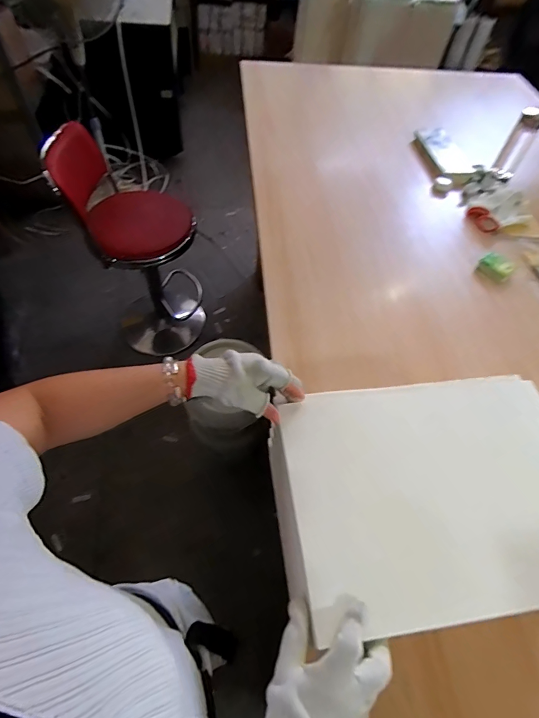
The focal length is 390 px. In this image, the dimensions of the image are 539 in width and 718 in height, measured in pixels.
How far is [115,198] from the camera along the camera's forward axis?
1.285 metres

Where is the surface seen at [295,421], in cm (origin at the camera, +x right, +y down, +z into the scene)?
(3.4, 8.0, 49.8)

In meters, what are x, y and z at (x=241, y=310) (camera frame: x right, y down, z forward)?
(-0.129, -0.228, 1.826)

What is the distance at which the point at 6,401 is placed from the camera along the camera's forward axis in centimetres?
41.2

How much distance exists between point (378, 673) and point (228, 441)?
951mm

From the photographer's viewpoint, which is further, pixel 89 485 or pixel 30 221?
pixel 30 221

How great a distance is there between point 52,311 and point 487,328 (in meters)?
1.682

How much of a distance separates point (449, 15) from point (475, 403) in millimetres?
2423

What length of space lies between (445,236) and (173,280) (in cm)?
117.5

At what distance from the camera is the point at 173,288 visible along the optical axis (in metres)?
1.839

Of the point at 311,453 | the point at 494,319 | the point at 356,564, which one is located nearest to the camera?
the point at 356,564

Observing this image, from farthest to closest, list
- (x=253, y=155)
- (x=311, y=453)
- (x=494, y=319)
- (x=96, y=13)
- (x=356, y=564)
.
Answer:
(x=96, y=13) > (x=253, y=155) > (x=494, y=319) > (x=311, y=453) > (x=356, y=564)

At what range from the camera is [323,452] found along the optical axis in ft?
1.614

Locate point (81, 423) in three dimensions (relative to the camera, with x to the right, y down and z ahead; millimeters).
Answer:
(-215, 74, 446)

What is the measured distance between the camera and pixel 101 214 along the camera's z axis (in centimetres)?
123.9

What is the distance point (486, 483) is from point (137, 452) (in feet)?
4.026

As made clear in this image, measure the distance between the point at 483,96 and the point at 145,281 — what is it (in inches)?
64.77

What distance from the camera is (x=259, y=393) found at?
1.572ft

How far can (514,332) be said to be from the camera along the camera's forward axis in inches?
34.83

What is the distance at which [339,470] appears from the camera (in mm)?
486

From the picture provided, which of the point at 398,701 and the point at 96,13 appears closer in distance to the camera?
the point at 398,701

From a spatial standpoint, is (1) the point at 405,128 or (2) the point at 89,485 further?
(1) the point at 405,128

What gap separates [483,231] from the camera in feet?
3.388
